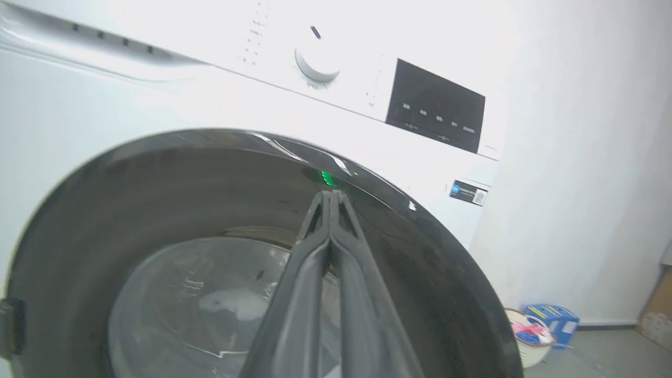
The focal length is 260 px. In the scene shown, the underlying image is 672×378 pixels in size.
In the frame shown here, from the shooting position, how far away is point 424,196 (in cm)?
36.0

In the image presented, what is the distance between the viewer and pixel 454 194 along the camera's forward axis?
37.7cm

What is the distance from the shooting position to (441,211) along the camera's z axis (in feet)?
1.214

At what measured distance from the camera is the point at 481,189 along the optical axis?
0.393 meters

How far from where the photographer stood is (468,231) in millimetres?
389

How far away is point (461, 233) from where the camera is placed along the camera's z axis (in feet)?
1.267
